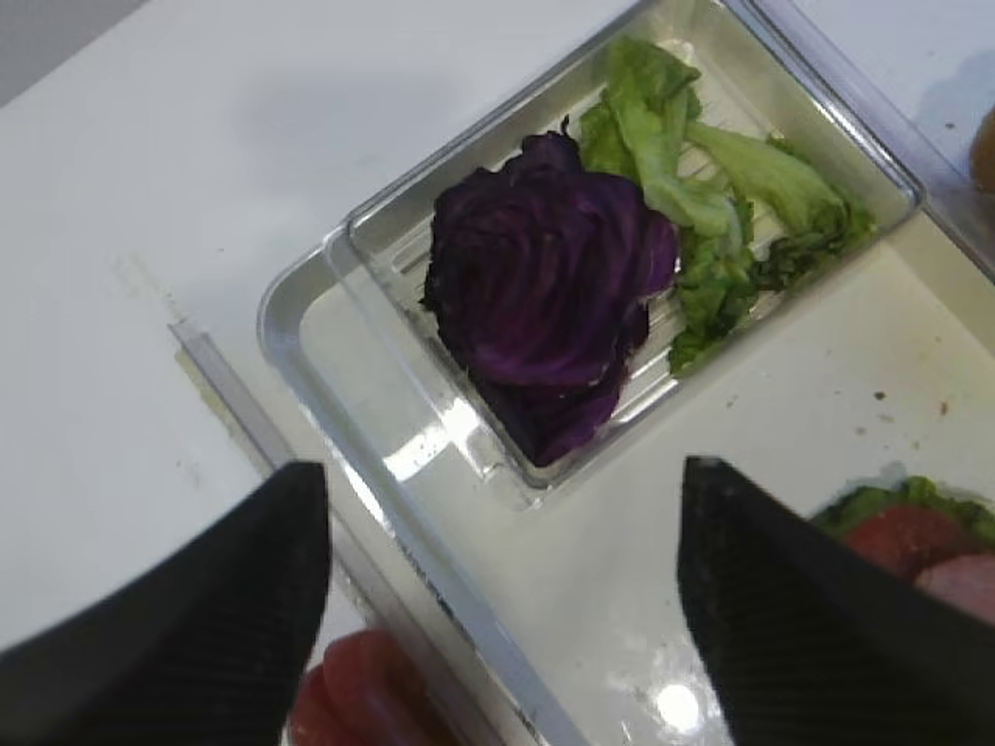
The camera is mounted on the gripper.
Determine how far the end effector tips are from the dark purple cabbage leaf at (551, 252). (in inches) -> Around 7.3 in.
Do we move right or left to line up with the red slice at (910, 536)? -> Right.
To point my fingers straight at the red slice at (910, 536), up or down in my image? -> Down.
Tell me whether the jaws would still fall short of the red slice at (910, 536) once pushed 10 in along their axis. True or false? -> False.
